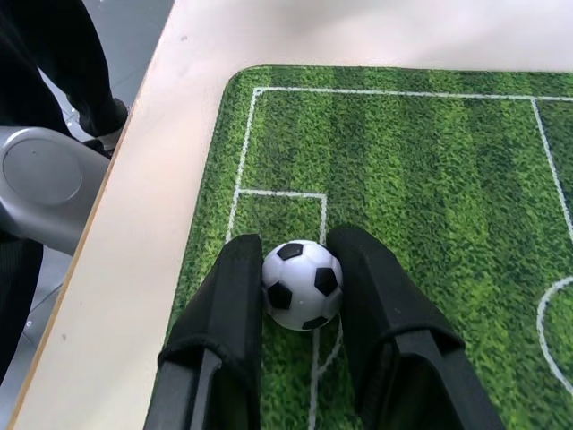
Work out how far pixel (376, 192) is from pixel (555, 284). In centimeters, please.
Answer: 5.8 cm
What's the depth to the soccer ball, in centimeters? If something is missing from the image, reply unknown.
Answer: 7.9 cm
